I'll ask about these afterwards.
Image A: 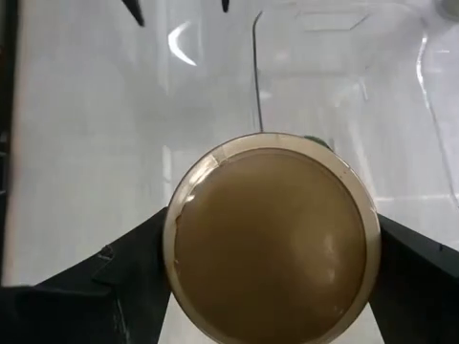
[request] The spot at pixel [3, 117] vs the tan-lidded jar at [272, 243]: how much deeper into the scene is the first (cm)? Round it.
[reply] 28
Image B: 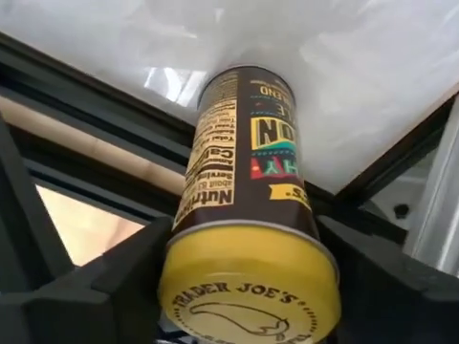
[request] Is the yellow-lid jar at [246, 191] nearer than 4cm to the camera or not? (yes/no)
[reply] No.
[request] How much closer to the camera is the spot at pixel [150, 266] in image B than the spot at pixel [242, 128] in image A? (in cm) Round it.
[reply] 29
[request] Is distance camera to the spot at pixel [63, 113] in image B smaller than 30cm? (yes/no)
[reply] Yes.
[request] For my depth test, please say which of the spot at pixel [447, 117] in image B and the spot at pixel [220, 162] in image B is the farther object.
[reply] spot at pixel [447, 117] in image B
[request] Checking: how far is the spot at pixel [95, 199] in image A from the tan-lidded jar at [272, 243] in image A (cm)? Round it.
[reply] 30
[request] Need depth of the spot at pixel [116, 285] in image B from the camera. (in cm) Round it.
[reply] 6
